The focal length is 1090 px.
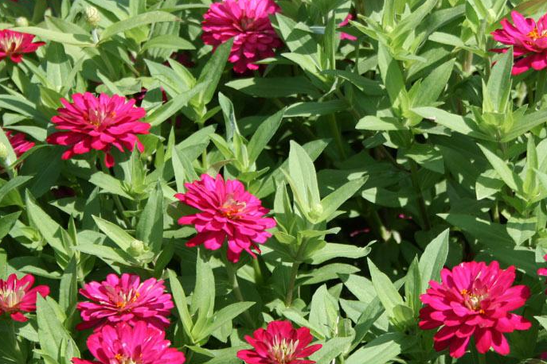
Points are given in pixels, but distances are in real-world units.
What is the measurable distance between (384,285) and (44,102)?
994mm

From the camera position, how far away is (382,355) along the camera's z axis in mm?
2279

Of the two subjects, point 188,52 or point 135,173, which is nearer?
point 135,173

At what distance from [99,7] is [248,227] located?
991mm

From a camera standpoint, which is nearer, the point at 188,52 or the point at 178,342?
the point at 178,342

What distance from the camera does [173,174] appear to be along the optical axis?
2.75 metres

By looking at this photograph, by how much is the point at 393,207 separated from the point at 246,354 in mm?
708

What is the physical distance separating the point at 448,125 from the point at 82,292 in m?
0.89

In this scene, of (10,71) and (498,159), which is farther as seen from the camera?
(10,71)

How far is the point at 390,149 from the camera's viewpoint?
3.06 meters

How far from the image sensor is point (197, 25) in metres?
3.12

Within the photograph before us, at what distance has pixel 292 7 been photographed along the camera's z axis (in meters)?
2.97

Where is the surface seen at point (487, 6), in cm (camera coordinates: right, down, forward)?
(52, -43, 264)

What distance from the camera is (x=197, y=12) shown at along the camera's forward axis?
3.19 metres

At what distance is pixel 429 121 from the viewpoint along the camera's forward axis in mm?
2784

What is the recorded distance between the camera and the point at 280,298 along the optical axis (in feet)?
8.68

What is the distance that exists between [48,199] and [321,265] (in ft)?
2.49

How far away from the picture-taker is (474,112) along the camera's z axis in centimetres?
251

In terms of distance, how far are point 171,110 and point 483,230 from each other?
810 millimetres

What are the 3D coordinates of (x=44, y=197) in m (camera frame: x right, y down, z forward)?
(-0.61, 0.04, 3.00)

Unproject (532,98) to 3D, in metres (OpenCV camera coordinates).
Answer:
(0.70, -0.23, 2.93)
